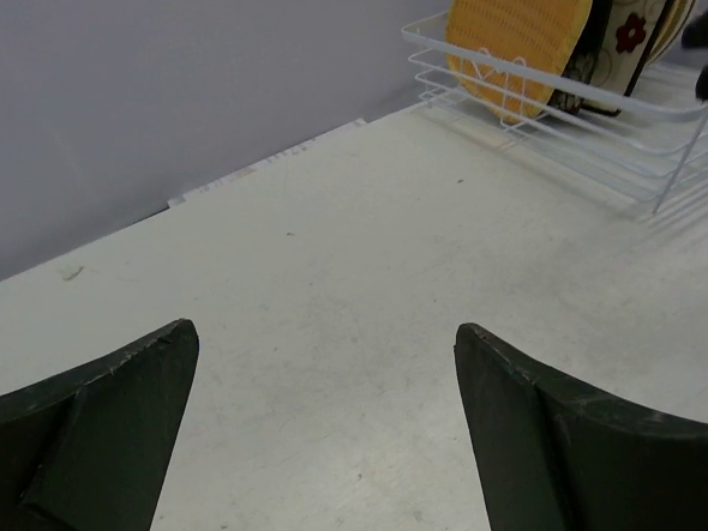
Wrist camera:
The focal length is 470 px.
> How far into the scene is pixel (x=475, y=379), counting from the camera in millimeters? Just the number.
126
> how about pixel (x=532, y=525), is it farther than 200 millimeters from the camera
no
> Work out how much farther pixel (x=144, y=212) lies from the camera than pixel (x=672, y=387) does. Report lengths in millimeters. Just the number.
330
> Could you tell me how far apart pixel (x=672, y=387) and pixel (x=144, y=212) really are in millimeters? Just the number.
632
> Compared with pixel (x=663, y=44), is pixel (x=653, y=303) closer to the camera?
yes
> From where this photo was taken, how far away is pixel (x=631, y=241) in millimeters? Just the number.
436
